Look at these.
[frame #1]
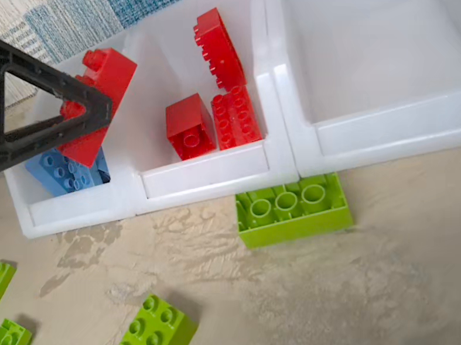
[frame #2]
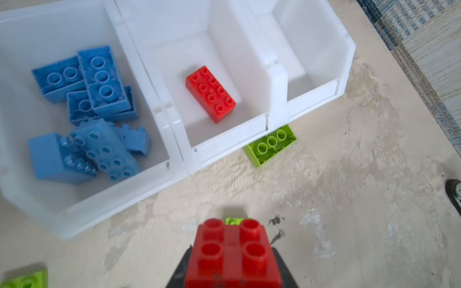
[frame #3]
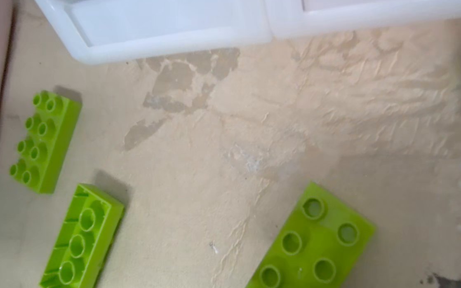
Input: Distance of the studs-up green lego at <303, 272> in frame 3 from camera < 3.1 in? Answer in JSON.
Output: {"result": false}
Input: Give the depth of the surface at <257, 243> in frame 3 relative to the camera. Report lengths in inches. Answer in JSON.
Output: {"result_in": 5.4}
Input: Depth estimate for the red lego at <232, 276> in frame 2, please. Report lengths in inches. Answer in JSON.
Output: {"result_in": 2.6}
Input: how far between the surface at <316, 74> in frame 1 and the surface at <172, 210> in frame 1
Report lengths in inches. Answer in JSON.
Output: {"result_in": 6.1}
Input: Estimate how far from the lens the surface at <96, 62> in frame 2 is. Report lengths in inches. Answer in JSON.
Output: {"result_in": 8.2}
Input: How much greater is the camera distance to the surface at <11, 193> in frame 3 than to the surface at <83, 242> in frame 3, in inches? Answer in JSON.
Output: {"result_in": 2.5}
